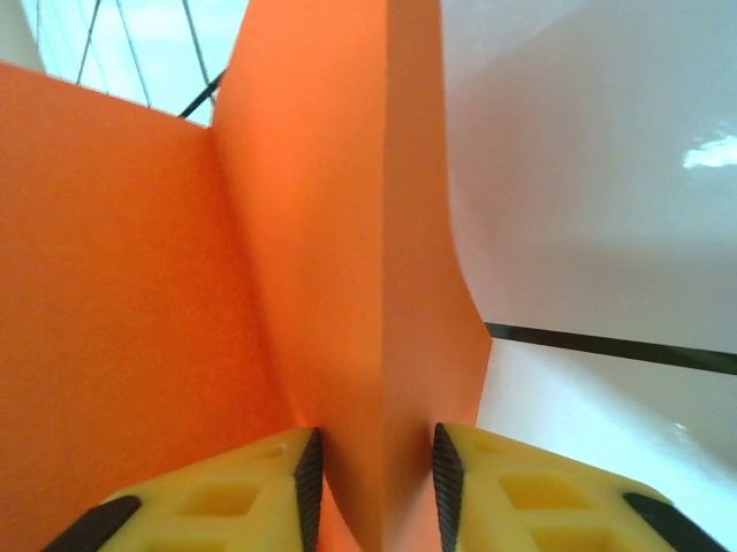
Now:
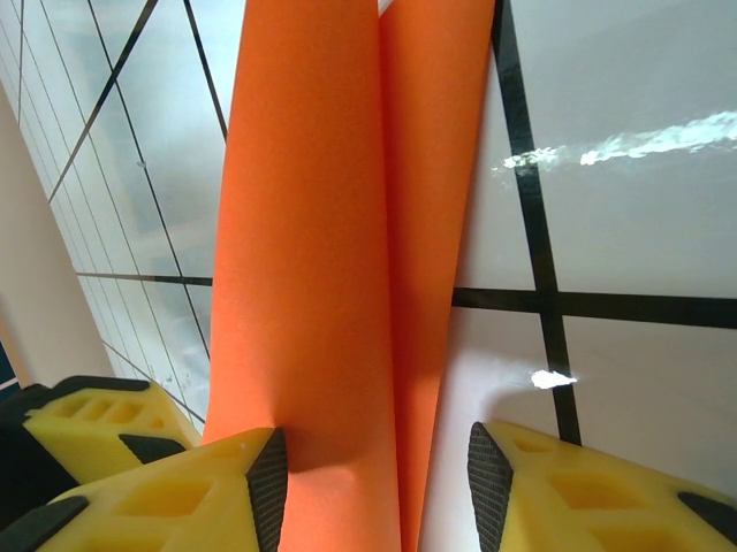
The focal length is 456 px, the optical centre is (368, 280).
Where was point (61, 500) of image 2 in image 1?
on the gripper
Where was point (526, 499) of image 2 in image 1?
on the gripper
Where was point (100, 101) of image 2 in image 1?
[184, 114]
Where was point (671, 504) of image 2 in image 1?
on the gripper
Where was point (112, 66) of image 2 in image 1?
[208, 80]
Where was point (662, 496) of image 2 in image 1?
on the gripper
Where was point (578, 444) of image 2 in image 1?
on the gripper
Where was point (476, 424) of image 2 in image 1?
on the gripper
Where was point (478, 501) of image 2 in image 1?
on the gripper
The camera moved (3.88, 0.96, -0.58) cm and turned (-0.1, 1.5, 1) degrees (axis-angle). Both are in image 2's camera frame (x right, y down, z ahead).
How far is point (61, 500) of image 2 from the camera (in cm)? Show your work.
In image 1: it moves with the camera, so can't triangulate
Depth by eye ≈ 6.3 cm
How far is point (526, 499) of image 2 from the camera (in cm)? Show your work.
In image 1: it moves with the camera, so can't triangulate
Depth by eye ≈ 6.4 cm
